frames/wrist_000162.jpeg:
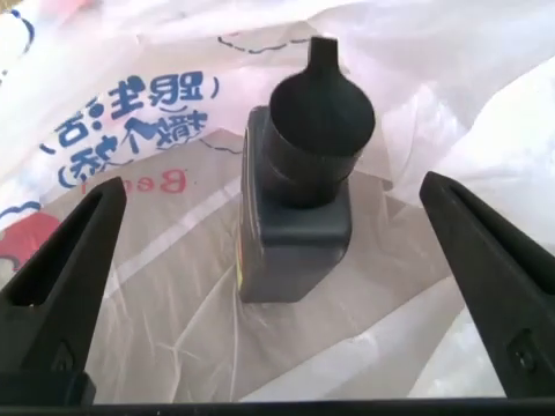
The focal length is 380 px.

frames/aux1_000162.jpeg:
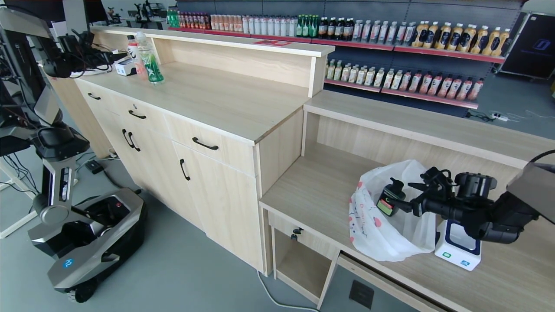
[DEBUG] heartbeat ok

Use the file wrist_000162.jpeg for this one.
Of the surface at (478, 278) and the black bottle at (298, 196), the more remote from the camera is the black bottle at (298, 196).
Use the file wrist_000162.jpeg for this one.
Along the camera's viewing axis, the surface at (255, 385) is 20.2 centimeters out.
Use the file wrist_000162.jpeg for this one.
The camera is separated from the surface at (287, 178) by 11.6 centimeters.
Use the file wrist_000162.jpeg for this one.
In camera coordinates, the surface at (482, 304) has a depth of 10.2 centimeters.
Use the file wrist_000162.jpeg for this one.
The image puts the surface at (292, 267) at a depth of 14.6 centimeters.
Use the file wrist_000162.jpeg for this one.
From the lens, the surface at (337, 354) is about 21.3 centimeters away.
